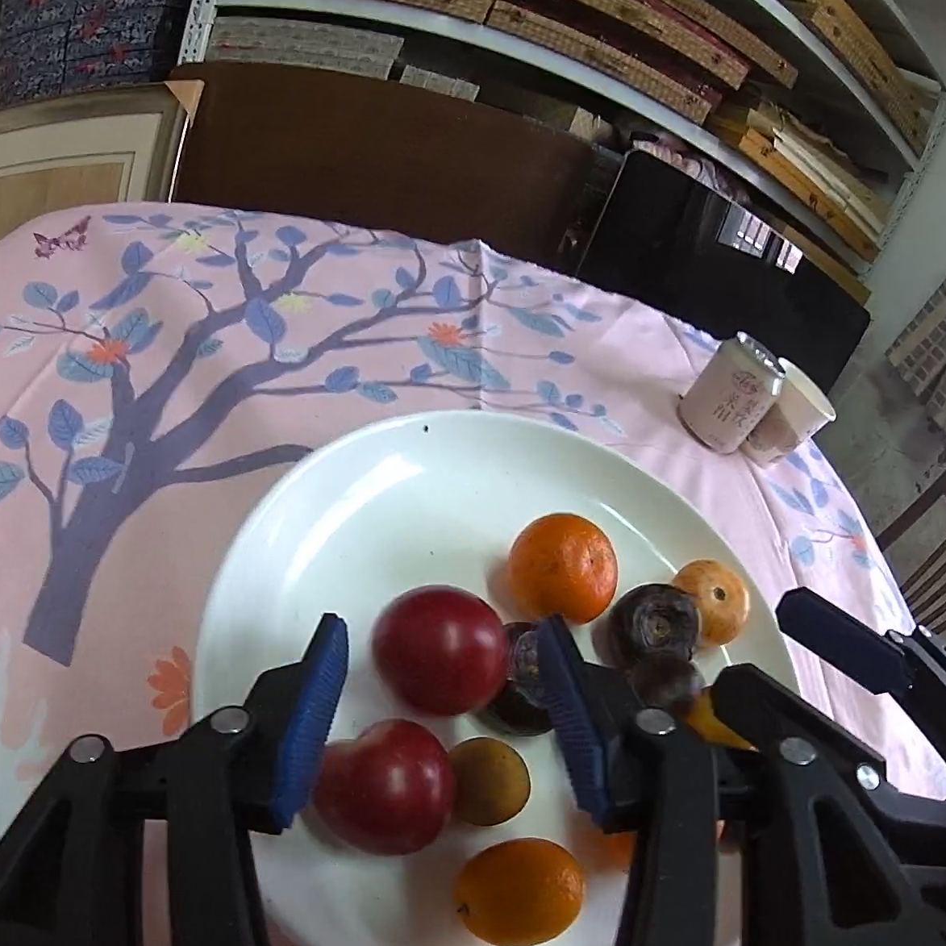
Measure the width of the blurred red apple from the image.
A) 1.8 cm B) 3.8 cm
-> B)
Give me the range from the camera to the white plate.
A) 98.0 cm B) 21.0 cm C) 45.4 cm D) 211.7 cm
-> B)
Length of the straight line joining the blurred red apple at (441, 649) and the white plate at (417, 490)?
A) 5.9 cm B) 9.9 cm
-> B)
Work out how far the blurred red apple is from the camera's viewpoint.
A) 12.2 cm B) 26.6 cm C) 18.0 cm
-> A)
